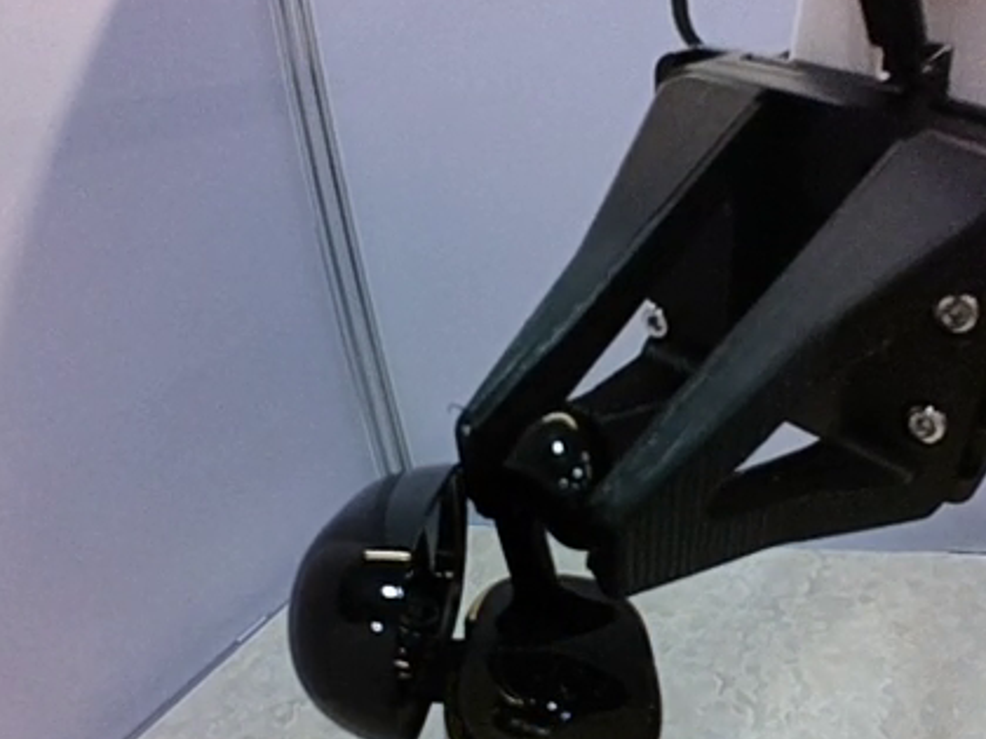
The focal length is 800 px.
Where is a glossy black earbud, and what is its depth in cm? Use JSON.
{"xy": [374, 601], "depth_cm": 7.9}
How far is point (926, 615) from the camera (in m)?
0.585
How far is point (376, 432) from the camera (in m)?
0.951
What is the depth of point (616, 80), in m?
0.683
